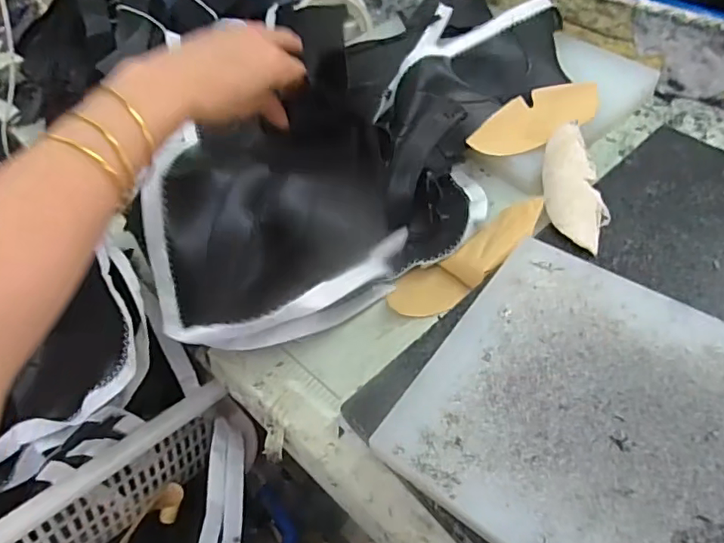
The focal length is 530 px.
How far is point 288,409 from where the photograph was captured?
396mm

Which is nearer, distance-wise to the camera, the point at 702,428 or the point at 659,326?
the point at 702,428

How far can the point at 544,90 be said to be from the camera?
50.5cm

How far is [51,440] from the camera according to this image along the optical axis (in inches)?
15.88

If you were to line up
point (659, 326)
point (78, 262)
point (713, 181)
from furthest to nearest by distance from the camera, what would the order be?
point (713, 181), point (659, 326), point (78, 262)

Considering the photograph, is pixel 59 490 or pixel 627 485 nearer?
pixel 627 485

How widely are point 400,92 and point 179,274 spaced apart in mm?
282

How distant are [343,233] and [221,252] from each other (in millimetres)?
100

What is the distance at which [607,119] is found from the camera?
0.529 meters

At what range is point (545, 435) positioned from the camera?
1.011 feet

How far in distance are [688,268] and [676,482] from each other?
6.95 inches

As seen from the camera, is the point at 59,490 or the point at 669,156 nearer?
the point at 59,490

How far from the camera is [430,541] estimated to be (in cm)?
32.7

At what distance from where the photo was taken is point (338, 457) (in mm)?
370

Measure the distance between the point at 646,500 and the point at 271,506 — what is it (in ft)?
1.556

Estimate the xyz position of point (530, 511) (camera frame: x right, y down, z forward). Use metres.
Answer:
(0.091, 0.129, 0.284)

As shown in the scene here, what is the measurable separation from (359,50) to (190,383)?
41.9cm

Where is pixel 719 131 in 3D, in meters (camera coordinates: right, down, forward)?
(0.348, -0.136, 0.515)

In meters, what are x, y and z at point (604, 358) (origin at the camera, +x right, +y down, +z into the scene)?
(0.153, 0.055, 0.333)

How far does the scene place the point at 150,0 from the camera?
64.2 cm

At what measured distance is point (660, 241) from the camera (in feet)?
1.354

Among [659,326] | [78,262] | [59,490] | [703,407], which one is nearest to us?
[78,262]

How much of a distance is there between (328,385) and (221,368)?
0.101 m
